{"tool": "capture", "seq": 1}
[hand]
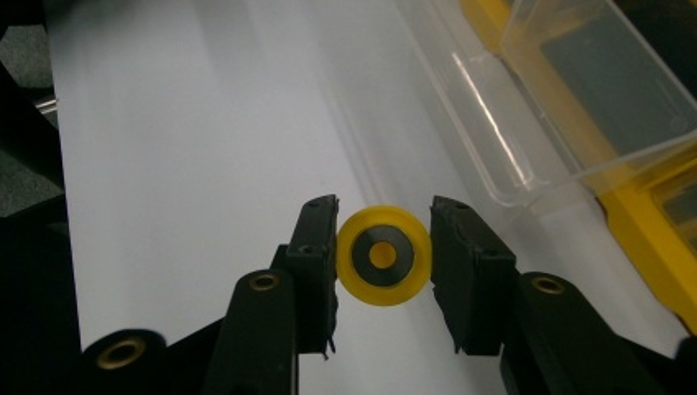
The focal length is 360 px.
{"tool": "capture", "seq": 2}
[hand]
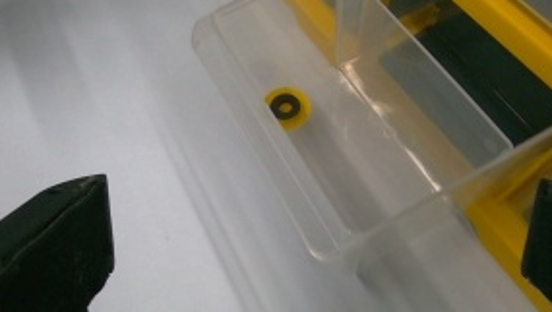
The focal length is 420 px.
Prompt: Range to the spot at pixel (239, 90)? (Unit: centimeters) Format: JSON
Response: {"answer_cm": 16.9}

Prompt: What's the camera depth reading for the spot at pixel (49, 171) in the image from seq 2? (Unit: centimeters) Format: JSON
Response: {"answer_cm": 27.6}

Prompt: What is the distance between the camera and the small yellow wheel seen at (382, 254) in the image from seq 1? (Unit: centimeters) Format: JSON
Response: {"answer_cm": 8.6}

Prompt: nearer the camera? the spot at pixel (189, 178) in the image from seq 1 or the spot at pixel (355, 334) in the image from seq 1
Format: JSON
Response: {"answer": "spot at pixel (355, 334) in the image from seq 1"}

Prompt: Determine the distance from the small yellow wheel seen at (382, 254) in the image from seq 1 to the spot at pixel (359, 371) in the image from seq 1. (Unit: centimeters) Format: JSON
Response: {"answer_cm": 14.1}

